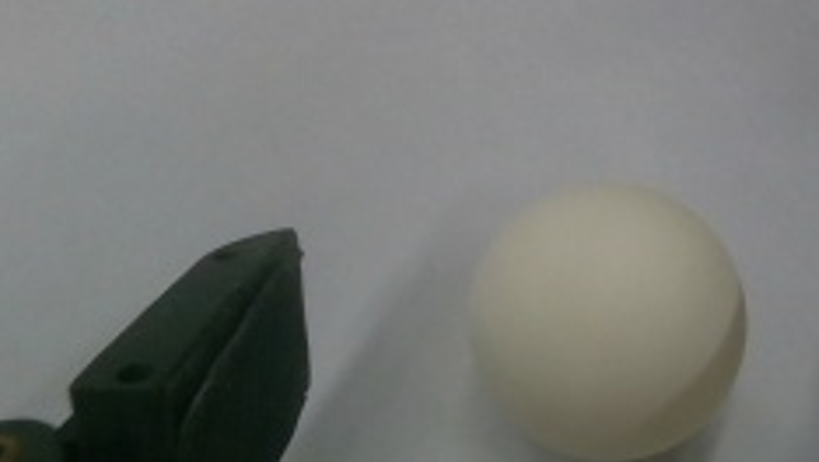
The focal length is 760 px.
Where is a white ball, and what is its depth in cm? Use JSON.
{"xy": [607, 299], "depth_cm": 9.6}
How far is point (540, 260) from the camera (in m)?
0.10
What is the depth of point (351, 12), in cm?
17.8
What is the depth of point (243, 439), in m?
0.08
